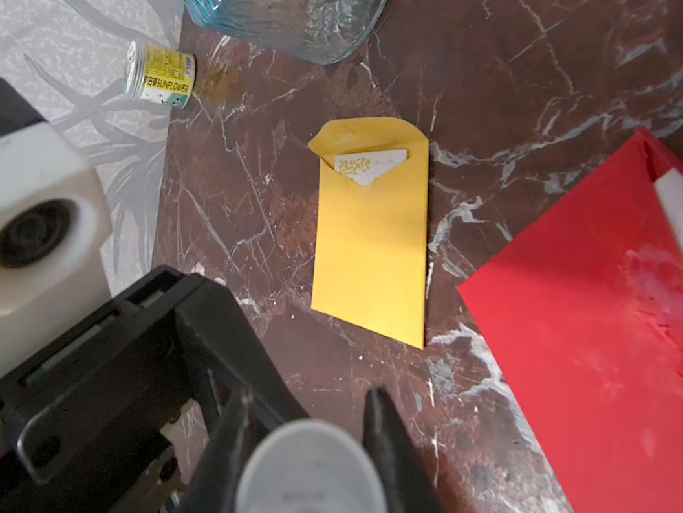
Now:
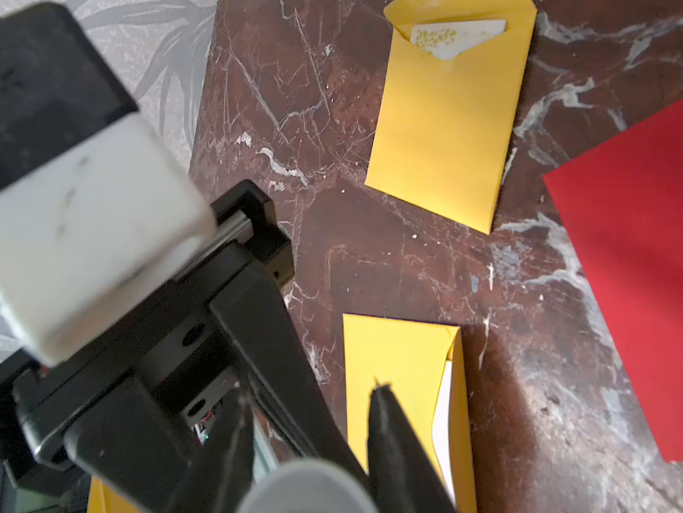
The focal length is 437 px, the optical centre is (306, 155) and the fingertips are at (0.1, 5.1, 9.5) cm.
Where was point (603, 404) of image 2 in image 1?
out of view
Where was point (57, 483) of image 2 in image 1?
out of view
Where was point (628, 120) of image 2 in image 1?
[513, 232]
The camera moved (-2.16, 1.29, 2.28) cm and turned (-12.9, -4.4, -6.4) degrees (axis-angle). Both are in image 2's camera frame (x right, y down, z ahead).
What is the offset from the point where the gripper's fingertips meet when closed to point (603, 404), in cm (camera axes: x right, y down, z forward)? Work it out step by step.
Match in image 1: out of view, so can't triangulate
Depth by eye ~ 18.1 cm
Right of the camera ~ 12.4 cm
Down from the camera ~ 9.6 cm
Offset = (right, down, depth) - fingertips = (12.4, 9.6, 18.1) - (0.1, 5.1, 9.5) = (12.3, 4.5, 8.6) cm
Between the fingers? no
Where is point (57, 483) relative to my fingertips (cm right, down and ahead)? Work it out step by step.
Match in image 1: out of view, so can't triangulate
Depth by eye ~ 12.7 cm
Right of the camera ~ -7.2 cm
Down from the camera ~ 8.9 cm
Offset = (right, down, depth) - fingertips = (-7.2, 8.9, 12.7) - (0.1, 5.1, 9.5) = (-7.3, 3.8, 3.2) cm
Between the fingers? no
